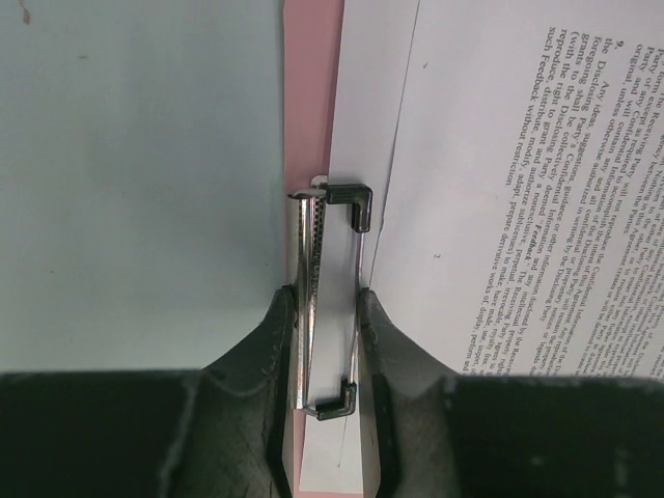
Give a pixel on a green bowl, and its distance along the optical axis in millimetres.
I can't answer that: there isn't a green bowl in the photo.
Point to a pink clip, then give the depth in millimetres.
There isn't a pink clip in this view.
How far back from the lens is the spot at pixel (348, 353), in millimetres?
Roughly 166 millimeters.
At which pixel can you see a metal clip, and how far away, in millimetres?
(304, 301), 150 millimeters
